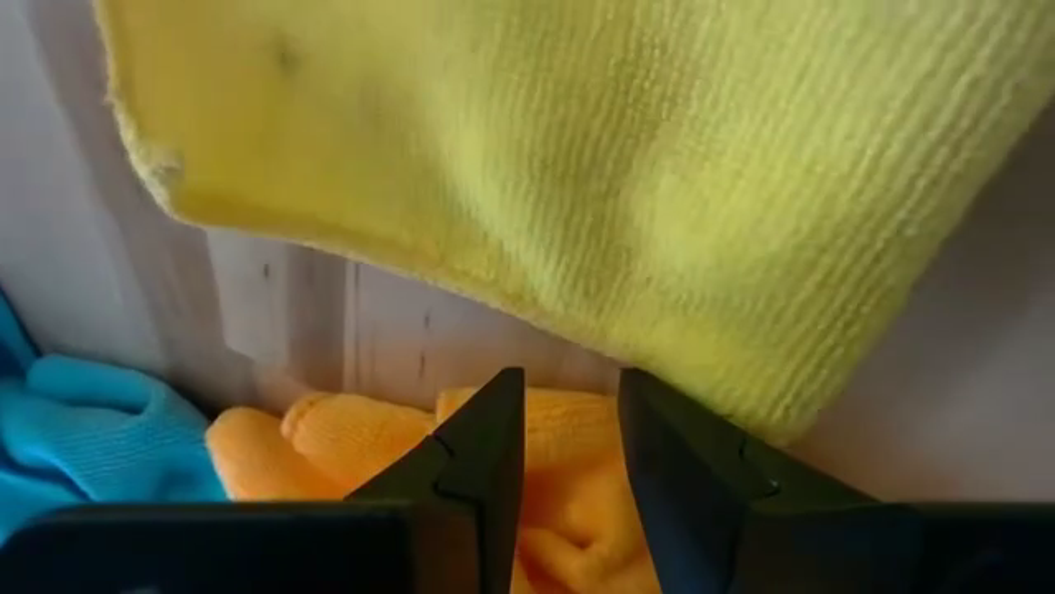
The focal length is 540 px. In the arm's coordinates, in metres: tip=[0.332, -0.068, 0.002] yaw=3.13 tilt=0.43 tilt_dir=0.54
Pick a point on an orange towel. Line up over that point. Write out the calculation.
Orange towel: pixel (305, 456)
Going straight down, the gripper lands at: (594, 365)
Error right in the image ≈ -0.074 m
Error up in the image ≈ -0.039 m
Image right, in the arm's axes = (cos(yaw), sin(yaw)) = (cos(3.13), sin(3.13)) = (-1.000, 0.012)
Image up, in the arm's axes = (-sin(yaw), cos(yaw)) = (-0.012, -1.000)
Move = error right * image right + error up * image up = -0.074 * (-1.000, 0.012) + (-0.039) * (-0.012, -1.000) = (0.074, 0.038) m
Target = tip + move = (0.332, -0.068) + (0.074, 0.038) = (0.406, -0.030) m
Distance to move = sqrt(0.074^2 + 0.038^2) = 0.083 m
Already lined up (within 0.02 m)? 0.083 >= 0.02, so no
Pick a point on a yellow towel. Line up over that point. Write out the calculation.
Yellow towel: pixel (679, 172)
Going straight down, the gripper lands at: (594, 365)
Error right in the image ≈ 0.012 m
Error up in the image ≈ 0.046 m
Image right, in the arm's axes = (cos(yaw), sin(yaw)) = (cos(3.13), sin(3.13)) = (-1.000, 0.012)
Image up, in the arm's axes = (-sin(yaw), cos(yaw)) = (-0.012, -1.000)
Move = error right * image right + error up * image up = 0.012 * (-1.000, 0.012) + 0.046 * (-0.012, -1.000) = (-0.013, -0.046) m
Target = tip + move = (0.332, -0.068) + (-0.013, -0.046) = (0.319, -0.114) m
Distance to move = sqrt((-0.013)^2 + (-0.046)^2) = 0.048 m
Already lined up (within 0.02 m)? 0.048 >= 0.02, so no
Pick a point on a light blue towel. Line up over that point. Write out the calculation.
Light blue towel: pixel (101, 429)
Going straight down, the gripper lands at: (594, 365)
Error right in the image ≈ -0.165 m
Error up in the image ≈ -0.059 m
Image right, in the arm's axes = (cos(yaw), sin(yaw)) = (cos(3.13), sin(3.13)) = (-1.000, 0.012)
Image up, in the arm's axes = (-sin(yaw), cos(yaw)) = (-0.012, -1.000)
Move = error right * image right + error up * image up = -0.165 * (-1.000, 0.012) + (-0.059) * (-0.012, -1.000) = (0.166, 0.057) m
Target = tip + move = (0.332, -0.068) + (0.166, 0.057) = (0.498, -0.011) m
Distance to move = sqrt(0.166^2 + 0.057^2) = 0.176 m
Already lined up (within 0.02 m)? 0.176 >= 0.02, so no
